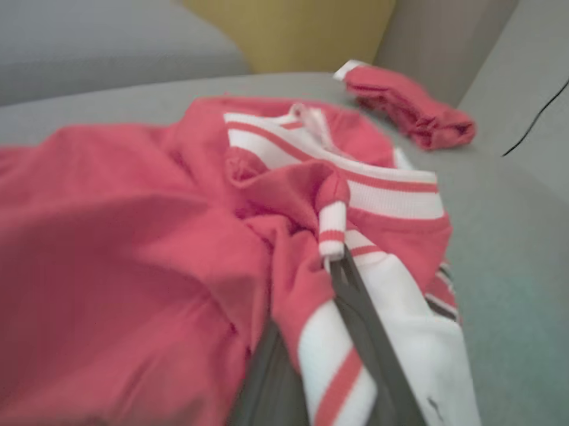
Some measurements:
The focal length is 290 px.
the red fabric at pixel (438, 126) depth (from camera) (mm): 335
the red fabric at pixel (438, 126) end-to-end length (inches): 6.9
